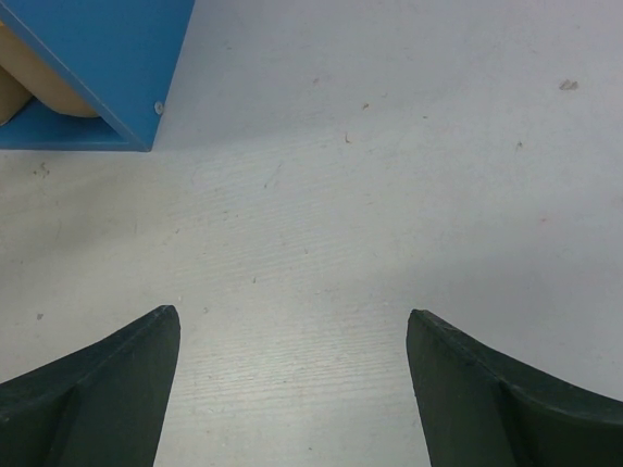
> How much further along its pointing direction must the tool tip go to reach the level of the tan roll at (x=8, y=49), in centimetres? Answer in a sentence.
Depth-wise, along the approach, the tan roll at (x=8, y=49) lies in front of the fingers by 22.9 cm.
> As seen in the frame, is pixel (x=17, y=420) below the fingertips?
Yes.
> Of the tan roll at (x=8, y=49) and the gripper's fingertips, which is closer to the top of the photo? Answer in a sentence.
The tan roll at (x=8, y=49) is nearer the top of the photo than the gripper's fingertips.
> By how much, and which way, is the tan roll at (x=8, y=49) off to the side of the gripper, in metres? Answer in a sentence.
The lateral shift required before the jaws line up with the tan roll at (x=8, y=49) is 0.193 m to the left.
